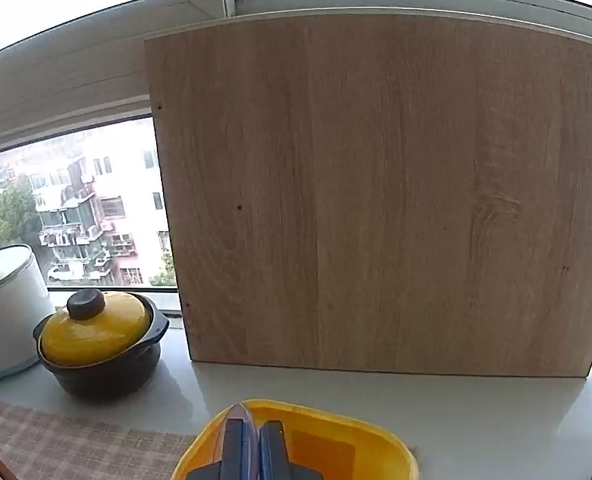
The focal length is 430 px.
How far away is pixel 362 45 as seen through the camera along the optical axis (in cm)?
39.3

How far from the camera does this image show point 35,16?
0.462 meters

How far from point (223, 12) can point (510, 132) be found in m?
0.328

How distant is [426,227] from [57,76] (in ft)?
1.595

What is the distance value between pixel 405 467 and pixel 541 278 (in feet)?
1.029

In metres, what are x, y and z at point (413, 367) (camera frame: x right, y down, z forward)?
(0.148, 0.152, 0.495)

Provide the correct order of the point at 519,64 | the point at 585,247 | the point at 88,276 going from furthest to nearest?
the point at 88,276
the point at 585,247
the point at 519,64

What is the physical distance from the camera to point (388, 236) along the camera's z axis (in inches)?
17.78

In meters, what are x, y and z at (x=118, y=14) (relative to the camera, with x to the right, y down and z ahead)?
(-0.199, -0.285, 0.431)

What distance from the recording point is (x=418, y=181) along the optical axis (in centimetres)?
42.8

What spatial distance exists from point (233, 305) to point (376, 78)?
12.11 inches

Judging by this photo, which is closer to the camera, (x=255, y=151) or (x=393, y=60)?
(x=393, y=60)

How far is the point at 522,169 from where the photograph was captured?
40.4 cm

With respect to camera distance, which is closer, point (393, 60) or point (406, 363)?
point (393, 60)

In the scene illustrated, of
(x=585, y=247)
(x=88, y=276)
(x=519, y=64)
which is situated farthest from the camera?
(x=88, y=276)

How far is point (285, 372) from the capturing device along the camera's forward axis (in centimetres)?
51.5

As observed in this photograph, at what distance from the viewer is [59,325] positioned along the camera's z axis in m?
0.464

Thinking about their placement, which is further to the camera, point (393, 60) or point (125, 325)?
point (125, 325)

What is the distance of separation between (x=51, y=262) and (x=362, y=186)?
1.864 ft

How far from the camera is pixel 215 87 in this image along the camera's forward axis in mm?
426

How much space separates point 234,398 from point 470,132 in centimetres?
40.0

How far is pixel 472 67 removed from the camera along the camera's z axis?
38.2 cm

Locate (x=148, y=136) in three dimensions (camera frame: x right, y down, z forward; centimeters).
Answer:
(-20.0, -15.2, 56.1)
